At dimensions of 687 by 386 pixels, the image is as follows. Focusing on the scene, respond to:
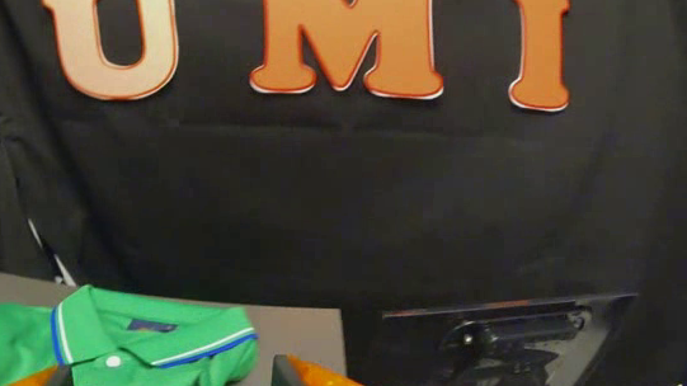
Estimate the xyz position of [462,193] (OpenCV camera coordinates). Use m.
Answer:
(0.260, 0.001, 0.844)

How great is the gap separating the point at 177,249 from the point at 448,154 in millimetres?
634

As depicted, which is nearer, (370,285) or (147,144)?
(147,144)

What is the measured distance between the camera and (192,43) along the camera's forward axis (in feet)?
2.197

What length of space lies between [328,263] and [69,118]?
66.2 cm

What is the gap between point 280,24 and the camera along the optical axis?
67.7cm

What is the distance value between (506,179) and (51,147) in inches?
40.04

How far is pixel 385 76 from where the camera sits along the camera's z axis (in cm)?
73.8

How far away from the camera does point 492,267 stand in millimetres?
918

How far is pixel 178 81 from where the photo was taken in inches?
27.38

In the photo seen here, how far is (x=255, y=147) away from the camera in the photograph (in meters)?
0.763

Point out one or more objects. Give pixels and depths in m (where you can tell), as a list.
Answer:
- raised black lid [495, 340]
- grey counter [305, 334]: 0.341 m

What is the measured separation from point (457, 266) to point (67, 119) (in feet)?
3.068

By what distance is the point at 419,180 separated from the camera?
2.699ft

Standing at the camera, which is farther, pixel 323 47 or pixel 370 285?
pixel 370 285

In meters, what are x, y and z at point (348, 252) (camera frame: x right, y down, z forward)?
(0.015, 0.140, 0.866)

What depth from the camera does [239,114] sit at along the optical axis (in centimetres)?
73.5
